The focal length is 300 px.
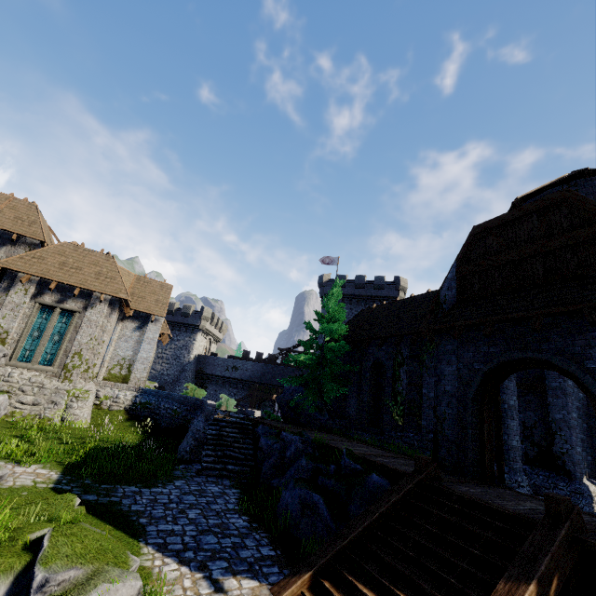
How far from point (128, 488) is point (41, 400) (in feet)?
37.3

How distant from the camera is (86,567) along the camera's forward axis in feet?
16.2

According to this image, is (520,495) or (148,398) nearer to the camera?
(520,495)

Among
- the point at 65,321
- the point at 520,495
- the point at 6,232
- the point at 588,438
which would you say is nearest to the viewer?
the point at 520,495

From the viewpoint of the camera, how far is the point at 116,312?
65.6 ft

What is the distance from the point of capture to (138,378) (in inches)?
861

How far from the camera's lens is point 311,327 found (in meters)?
19.4

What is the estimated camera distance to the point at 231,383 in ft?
139

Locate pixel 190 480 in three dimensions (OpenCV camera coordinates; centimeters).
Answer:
(-409, 692, 1133)

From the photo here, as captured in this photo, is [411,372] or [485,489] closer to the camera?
[485,489]

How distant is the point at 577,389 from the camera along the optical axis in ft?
51.0

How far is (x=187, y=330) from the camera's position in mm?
43906

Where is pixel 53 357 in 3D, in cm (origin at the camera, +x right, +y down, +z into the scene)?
(-1452, 351, 1770)

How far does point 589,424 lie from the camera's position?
15.4 meters

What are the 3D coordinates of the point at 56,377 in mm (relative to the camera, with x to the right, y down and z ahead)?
(-14166, 4667, 17469)

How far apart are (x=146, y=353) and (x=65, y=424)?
6856 mm

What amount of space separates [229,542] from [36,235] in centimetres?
2349

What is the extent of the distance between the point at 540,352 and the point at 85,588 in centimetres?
1131

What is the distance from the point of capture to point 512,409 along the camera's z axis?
1185cm

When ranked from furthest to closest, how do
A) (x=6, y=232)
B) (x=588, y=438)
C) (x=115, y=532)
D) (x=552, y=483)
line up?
(x=6, y=232)
(x=588, y=438)
(x=552, y=483)
(x=115, y=532)

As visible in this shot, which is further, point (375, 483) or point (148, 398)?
point (148, 398)

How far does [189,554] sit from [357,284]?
117 ft

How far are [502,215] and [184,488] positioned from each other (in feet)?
49.1
